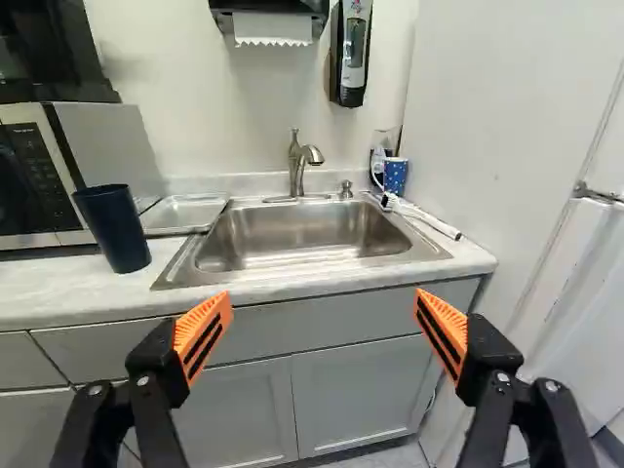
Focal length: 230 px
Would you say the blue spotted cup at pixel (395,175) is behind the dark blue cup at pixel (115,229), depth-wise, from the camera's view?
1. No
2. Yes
2. Yes
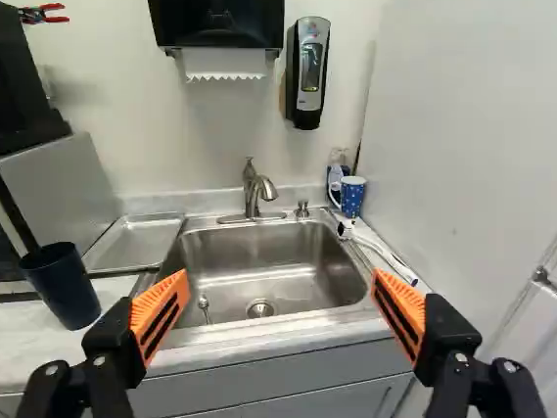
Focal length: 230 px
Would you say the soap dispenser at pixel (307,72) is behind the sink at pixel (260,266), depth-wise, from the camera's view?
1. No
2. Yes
1. No
